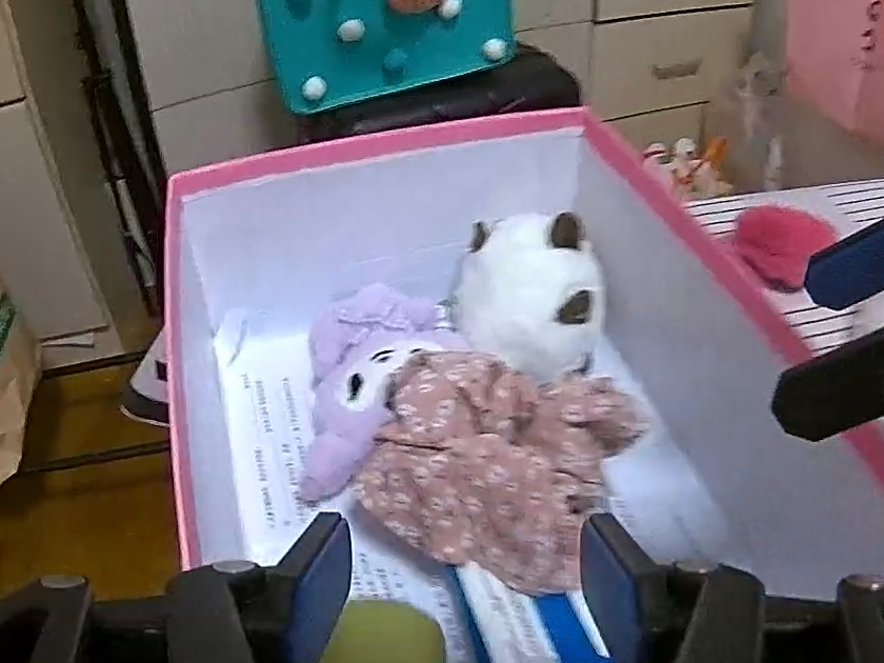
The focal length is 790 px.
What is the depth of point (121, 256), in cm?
130.3
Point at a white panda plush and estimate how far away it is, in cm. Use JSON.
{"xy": [533, 284], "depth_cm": 34.7}
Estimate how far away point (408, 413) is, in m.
0.28
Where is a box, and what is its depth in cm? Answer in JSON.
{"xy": [269, 237], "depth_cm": 36.7}
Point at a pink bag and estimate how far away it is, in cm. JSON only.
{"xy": [871, 23], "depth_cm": 93.4}
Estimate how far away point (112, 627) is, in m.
0.09
